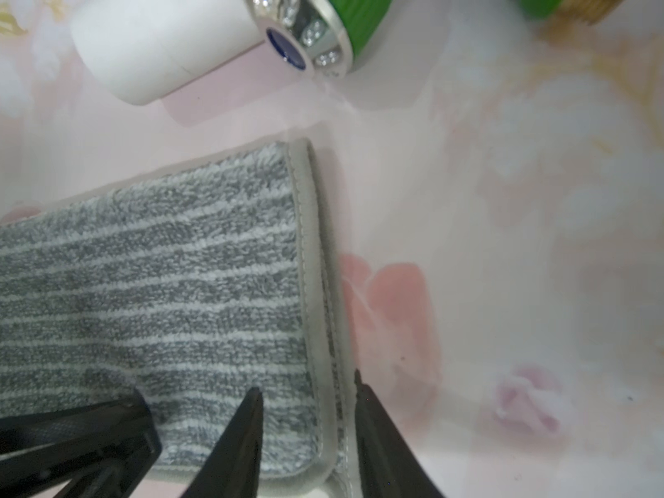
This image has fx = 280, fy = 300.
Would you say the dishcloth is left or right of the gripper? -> Left, that's it.
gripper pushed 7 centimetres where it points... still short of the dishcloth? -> No.
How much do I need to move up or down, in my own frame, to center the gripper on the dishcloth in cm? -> Target offset 1.8 centimetres up.
